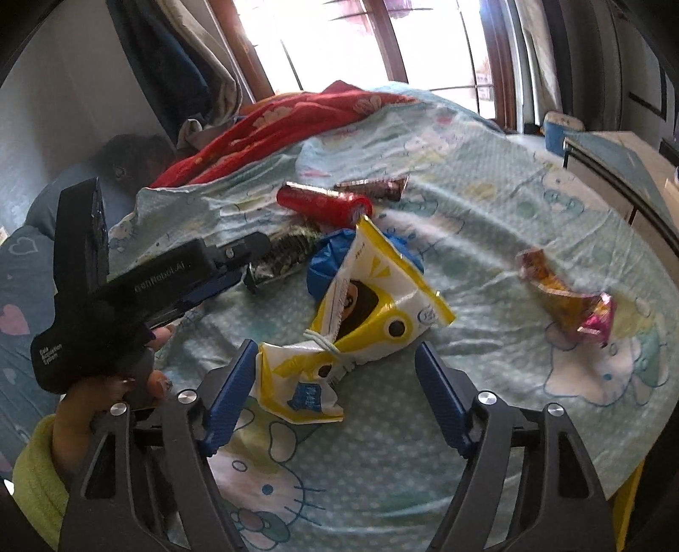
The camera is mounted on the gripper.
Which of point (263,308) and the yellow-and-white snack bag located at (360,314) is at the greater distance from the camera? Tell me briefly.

Looks like point (263,308).

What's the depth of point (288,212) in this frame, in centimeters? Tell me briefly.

26.6 centimeters from the camera.

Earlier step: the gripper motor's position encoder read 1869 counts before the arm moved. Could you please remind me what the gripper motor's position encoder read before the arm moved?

The encoder read 1869 counts.

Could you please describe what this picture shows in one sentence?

A gripper reaches over a bed with a light blue patterned cover, where several wrappers and a tied snack bag are lying, while a hand on the left holds a black device.

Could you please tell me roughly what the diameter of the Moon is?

About 3,475 kilometres

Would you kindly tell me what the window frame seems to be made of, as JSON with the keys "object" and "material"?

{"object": "window frame", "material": "wood"}

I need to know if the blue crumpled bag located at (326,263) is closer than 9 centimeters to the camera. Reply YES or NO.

NO

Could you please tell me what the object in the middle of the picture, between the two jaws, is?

It is a yellow and white snack packet tied around its middle.

